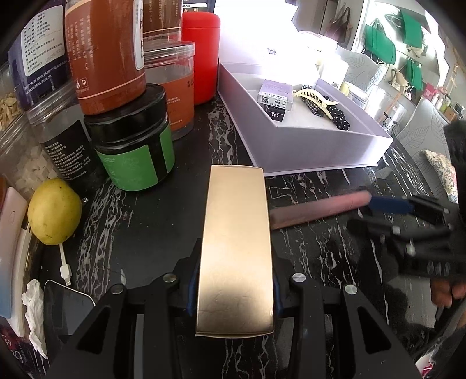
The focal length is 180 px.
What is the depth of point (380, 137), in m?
0.163
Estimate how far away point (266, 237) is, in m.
0.086
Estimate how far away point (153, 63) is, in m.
0.114
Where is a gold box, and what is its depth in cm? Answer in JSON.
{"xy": [235, 299], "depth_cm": 7.0}
